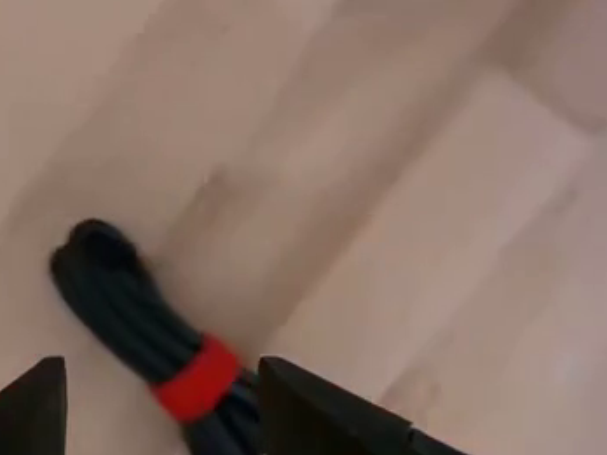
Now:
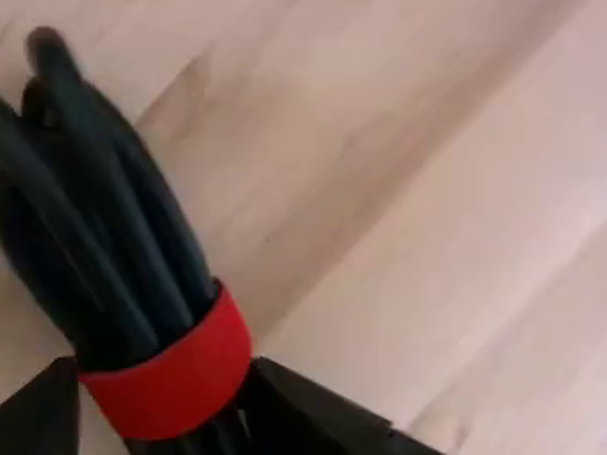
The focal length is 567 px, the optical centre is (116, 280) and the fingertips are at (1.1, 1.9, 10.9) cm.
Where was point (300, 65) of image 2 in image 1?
[283, 164]
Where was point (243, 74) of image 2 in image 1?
[248, 173]
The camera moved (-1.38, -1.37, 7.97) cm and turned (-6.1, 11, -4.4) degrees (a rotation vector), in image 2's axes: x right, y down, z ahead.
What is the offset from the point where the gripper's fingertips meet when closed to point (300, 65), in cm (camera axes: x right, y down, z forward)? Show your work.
Same point in image 1: (283, 164)
Lens distortion: small
Without the rotation = (283, 164) rotated by (6.1, -11, 4.4) degrees = (183, 114)
Shift in x = 183 - 300 = -117 px
Pixels from centre = 183 - 116 = 67 px
Depth = (focal length × move right - pixels from centre × move ahead) / shift = (567 × (-1.38) - 67 × 7.97) / (-117) = (-782.46 - 533.99) / (-117) = -1316.45 / (-117) = 11.3 cm
Right of the camera = (x - centre x) × depth / focal length = (300 - 116) × 11.3 / 567 = 3.7 cm
Down from the camera = (y - centre y) × depth / focal length = (65 - 280) × 11.3 / 567 = -4.3 cm
From the fingertips = (right, down, depth) - fingertips = (3.7, -4.3, 11.3) - (1.1, 1.9, 10.9) = (2.6, -6.2, 0.4) cm
Would closing now pinch that exact spot? no
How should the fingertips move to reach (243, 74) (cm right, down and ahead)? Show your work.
Same point in image 1: (248, 173)
Lens distortion: small
Without the rotation = (248, 173) rotated by (6.1, -11, 4.4) degrees = (149, 119)
Shift in x = 149 - 243 = -94 px
Pixels from centre = 149 - 116 = 33 px
Depth = (focal length × move right - pixels from centre × move ahead) / shift = (567 × (-1.38) - 33 × 7.97) / (-94) = (-782.46 - 263.01) / (-94) = -1045.47 / (-94) = 11.1 cm
Right of the camera = (x - centre x) × depth / focal length = (243 - 116) × 11.1 / 567 = 2.5 cm
Down from the camera = (y - centre y) × depth / focal length = (74 - 280) × 11.1 / 567 = -4.0 cm
From the fingertips = (right, down, depth) - fingertips = (2.5, -4.0, 11.1) - (1.1, 1.9, 10.9) = (1.4, -5.9, 0.2) cm
Would closing now pinch that exact spot? no
